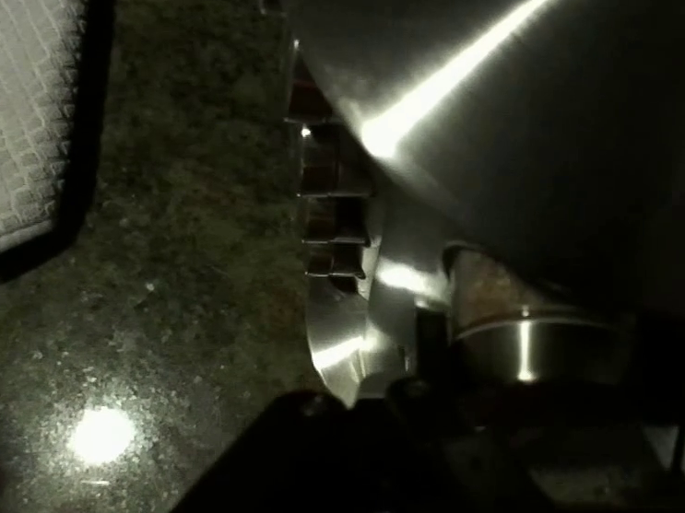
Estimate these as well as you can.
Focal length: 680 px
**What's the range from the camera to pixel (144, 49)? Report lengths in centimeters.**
I'd say 53.0 cm.

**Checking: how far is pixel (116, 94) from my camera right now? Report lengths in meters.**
Approximately 0.518 m.

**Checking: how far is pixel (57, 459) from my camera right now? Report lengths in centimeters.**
About 43.9 cm.

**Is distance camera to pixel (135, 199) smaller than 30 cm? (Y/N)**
N.

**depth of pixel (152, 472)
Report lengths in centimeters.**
It's 43.3 cm away.

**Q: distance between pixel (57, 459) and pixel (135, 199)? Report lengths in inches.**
I get 7.0 in.

